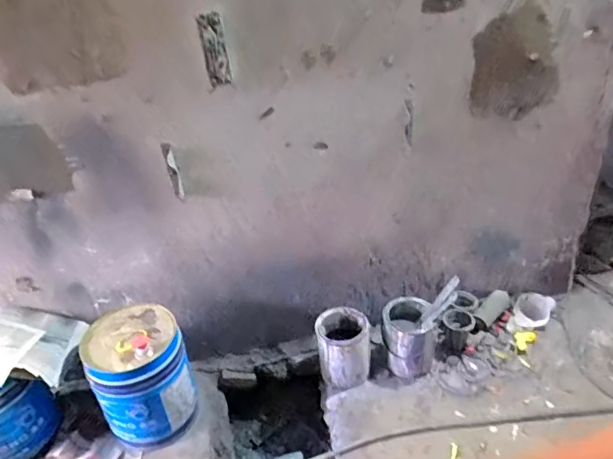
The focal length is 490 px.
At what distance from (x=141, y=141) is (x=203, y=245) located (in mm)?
384

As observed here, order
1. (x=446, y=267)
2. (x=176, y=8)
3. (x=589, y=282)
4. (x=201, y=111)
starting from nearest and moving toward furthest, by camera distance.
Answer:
(x=176, y=8)
(x=201, y=111)
(x=446, y=267)
(x=589, y=282)

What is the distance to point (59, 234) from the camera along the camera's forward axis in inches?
56.25

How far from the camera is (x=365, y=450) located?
54.84 inches

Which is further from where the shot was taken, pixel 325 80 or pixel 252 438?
pixel 252 438

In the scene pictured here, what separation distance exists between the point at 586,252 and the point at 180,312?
5.343 ft

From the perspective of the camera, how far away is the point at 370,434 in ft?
4.840

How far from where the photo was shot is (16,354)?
135.7 cm

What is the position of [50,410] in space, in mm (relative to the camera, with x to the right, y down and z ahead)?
(-751, 530, 1431)

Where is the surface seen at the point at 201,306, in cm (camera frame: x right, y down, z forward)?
(-36.0, 26.4, 166.3)

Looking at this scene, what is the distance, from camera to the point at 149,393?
4.521ft

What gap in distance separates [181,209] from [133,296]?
37.0 centimetres

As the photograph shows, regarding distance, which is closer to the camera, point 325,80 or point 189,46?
point 189,46

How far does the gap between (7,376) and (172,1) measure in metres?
1.028

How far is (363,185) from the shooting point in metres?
1.643

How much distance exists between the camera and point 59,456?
1.441m

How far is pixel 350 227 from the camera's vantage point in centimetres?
159.4

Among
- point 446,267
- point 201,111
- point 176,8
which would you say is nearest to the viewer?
point 176,8

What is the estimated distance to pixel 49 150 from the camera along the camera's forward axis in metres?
1.274

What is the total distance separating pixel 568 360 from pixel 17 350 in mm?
1711

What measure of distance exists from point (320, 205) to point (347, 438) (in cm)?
71.3

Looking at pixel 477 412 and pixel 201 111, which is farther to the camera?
pixel 477 412

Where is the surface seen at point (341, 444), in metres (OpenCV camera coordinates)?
(0.105, 0.649, 1.470)
